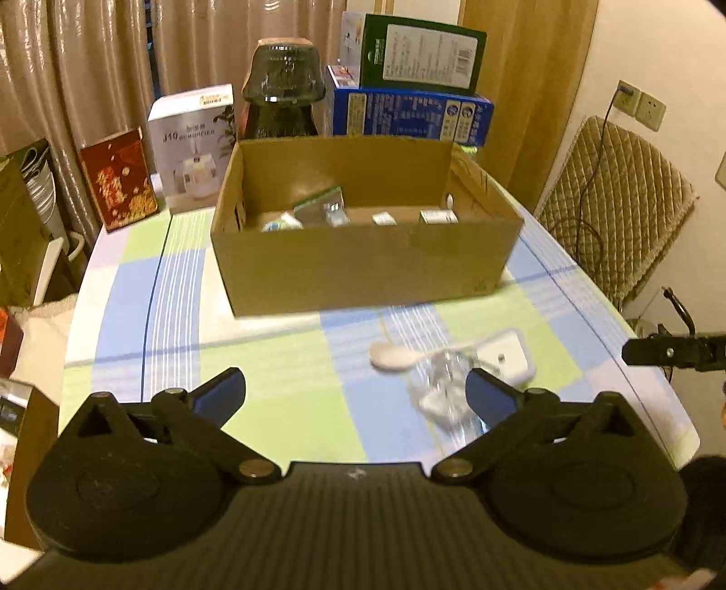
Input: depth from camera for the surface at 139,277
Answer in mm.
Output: Approximately 406 mm
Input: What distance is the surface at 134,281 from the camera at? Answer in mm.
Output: Approximately 400 mm
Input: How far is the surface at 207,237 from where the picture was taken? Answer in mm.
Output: Approximately 473 mm
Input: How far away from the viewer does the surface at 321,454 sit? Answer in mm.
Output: Approximately 282 mm
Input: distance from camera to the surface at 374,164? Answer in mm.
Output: Approximately 483 mm
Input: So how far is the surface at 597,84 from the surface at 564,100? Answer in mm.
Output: Approximately 132 mm
